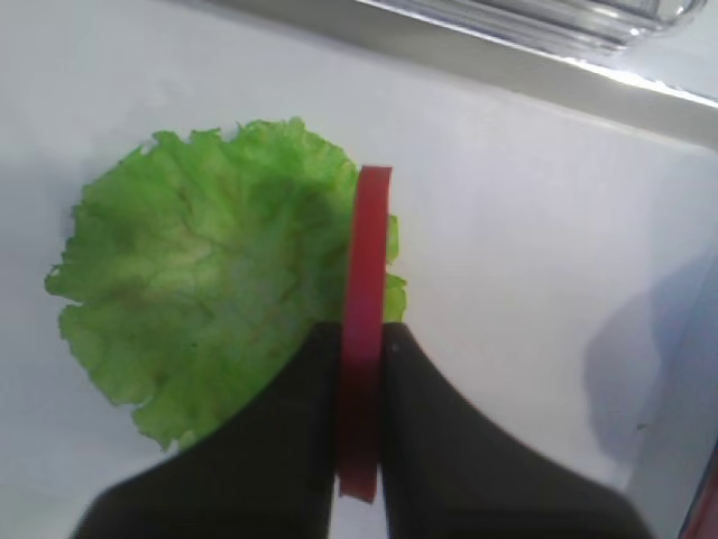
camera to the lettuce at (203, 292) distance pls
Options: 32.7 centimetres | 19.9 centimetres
19.9 centimetres
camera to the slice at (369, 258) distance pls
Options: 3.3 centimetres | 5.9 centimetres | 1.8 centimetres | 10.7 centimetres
10.7 centimetres
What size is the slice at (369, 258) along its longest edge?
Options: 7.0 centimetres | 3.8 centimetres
7.0 centimetres
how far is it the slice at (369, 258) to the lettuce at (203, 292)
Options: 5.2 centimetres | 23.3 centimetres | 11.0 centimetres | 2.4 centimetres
11.0 centimetres
